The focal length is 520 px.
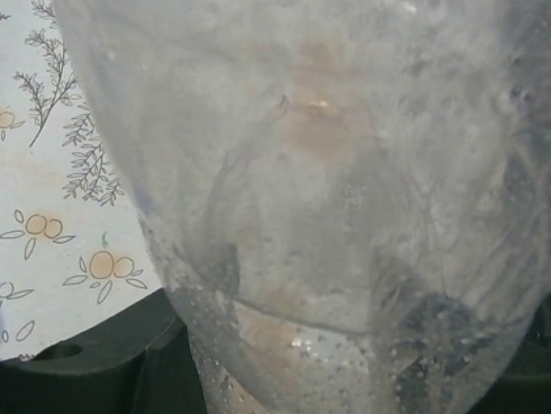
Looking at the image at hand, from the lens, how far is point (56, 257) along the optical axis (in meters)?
0.240

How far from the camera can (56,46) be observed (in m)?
0.277

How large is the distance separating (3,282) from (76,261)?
32 mm

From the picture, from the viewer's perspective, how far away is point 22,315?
0.231 meters

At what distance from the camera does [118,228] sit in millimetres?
247

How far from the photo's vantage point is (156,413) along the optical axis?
0.077 metres

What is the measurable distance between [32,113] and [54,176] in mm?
37

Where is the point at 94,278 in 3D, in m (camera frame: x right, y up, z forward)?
(-0.081, -0.032, 0.238)

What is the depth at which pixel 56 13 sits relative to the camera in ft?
0.932

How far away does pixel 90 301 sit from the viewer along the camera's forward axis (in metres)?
0.235

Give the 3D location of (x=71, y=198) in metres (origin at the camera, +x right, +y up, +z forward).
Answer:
(-0.097, 0.004, 0.250)

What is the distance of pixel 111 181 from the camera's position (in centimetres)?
25.4

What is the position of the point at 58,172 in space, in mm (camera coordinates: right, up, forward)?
(-105, 17, 253)

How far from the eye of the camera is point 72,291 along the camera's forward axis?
0.236 m
